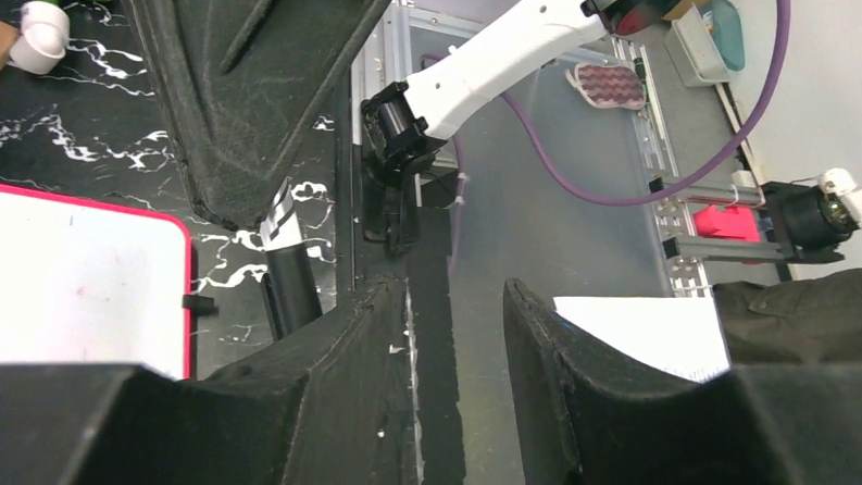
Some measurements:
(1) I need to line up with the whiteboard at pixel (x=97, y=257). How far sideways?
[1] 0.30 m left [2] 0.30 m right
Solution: 1
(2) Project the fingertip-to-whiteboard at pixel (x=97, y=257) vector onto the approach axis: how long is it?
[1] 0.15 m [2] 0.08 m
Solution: 1
